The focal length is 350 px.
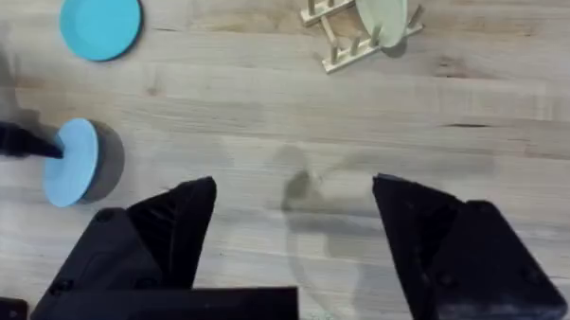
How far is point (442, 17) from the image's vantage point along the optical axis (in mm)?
423

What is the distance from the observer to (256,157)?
445mm

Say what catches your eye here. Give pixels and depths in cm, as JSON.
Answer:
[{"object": "dish rack", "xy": [349, 40], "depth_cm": 43.4}, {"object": "pale blue plate", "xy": [72, 163], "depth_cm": 46.5}]

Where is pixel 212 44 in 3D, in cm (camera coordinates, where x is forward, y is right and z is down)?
(45.7, -9.5, -15.3)

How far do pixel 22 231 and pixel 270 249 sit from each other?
1.126 feet

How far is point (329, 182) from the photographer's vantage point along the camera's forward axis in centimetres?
43.2

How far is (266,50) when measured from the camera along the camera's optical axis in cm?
44.8

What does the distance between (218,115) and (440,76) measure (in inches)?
11.17

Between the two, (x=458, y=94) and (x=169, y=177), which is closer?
(x=458, y=94)

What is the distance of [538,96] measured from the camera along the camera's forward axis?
0.407m

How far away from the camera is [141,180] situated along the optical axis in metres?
0.462

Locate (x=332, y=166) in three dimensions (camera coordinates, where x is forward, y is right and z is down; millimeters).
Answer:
(432, 60, 8)

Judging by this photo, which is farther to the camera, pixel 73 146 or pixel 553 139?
pixel 73 146

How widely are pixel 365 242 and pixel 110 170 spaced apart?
34.6 centimetres

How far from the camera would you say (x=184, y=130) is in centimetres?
45.8

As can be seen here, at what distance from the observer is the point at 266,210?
0.441 meters

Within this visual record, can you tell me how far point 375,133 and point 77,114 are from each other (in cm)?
39.9
